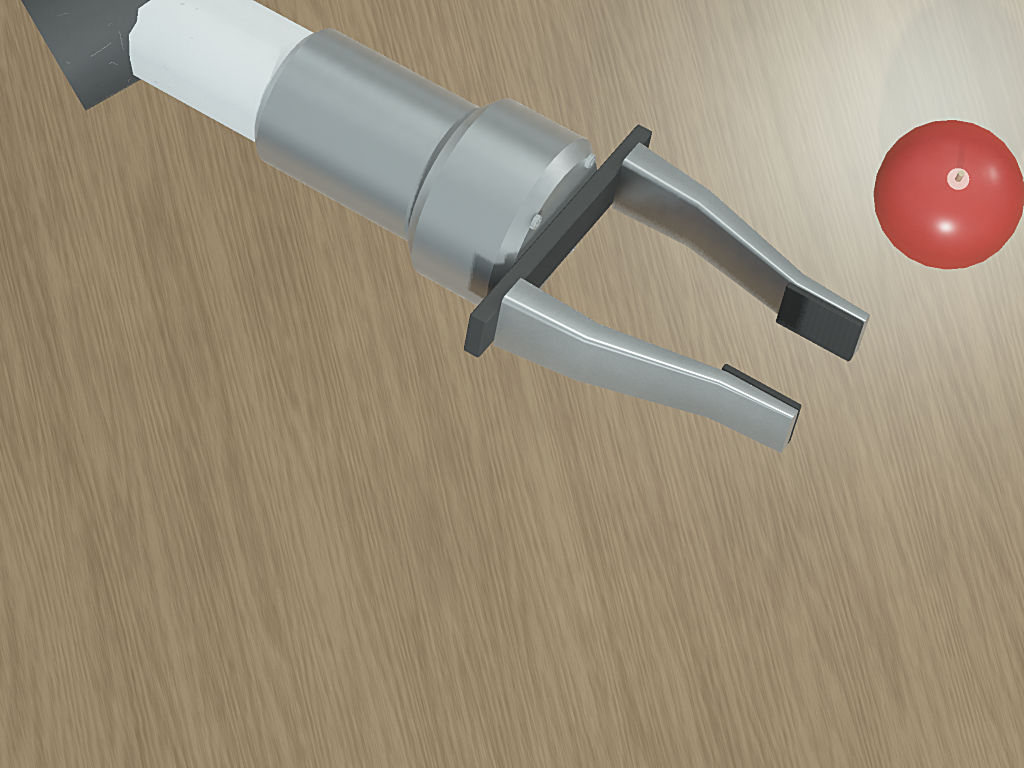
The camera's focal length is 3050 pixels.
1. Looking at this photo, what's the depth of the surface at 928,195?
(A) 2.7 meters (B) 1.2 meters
B
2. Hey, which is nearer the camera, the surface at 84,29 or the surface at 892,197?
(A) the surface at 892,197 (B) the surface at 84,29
B
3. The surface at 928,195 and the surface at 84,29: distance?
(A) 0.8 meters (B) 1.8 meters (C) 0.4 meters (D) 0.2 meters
C
